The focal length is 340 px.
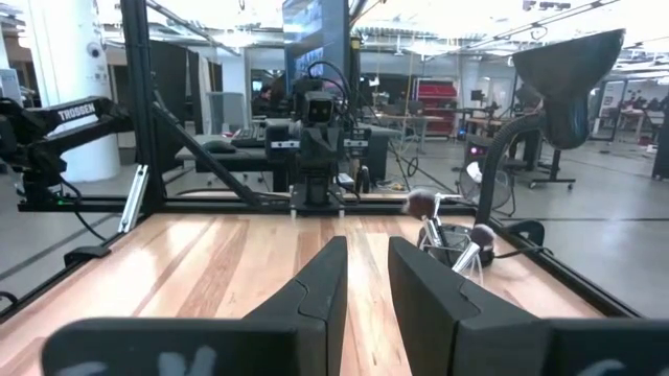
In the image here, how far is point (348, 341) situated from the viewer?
37.0cm

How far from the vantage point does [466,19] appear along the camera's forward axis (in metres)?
4.543

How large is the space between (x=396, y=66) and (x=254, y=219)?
174.23 inches

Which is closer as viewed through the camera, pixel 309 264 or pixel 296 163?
pixel 309 264

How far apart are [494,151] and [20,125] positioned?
897 millimetres

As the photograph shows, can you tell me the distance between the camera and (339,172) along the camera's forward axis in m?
0.839

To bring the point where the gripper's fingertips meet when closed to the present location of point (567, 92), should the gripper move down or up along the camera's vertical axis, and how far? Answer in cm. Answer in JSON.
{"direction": "up", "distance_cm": 15.0}

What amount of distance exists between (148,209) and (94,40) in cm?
385.3

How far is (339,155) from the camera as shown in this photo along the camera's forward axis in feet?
1.974

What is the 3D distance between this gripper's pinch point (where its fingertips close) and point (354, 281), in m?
0.400

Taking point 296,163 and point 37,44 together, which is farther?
point 37,44

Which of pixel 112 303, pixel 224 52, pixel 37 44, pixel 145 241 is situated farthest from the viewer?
pixel 224 52

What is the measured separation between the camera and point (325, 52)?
3.459 feet

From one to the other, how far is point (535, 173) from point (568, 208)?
0.894m

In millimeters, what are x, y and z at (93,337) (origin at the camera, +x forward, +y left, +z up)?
(35, 25, -16)

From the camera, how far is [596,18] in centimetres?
444.4

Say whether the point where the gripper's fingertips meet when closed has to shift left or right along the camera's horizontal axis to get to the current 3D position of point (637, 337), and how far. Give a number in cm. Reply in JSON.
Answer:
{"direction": "right", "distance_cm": 2.1}

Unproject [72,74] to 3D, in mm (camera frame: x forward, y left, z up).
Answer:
(3474, 2732, 1186)

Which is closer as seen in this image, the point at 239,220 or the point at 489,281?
the point at 489,281

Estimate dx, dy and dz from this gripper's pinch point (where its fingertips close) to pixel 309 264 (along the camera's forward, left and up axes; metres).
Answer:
(-0.026, 0.017, 0.000)

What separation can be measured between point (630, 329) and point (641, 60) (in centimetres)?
594.9

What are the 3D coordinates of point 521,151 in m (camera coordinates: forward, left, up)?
(4.437, -2.438, 0.487)

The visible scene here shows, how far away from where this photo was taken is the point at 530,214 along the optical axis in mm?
3380

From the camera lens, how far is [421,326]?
7.5cm

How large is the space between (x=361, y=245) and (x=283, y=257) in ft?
0.463

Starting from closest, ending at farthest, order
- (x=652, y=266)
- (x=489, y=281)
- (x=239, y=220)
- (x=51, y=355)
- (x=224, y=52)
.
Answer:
(x=51, y=355) < (x=489, y=281) < (x=239, y=220) < (x=652, y=266) < (x=224, y=52)

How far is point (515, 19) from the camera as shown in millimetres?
4583
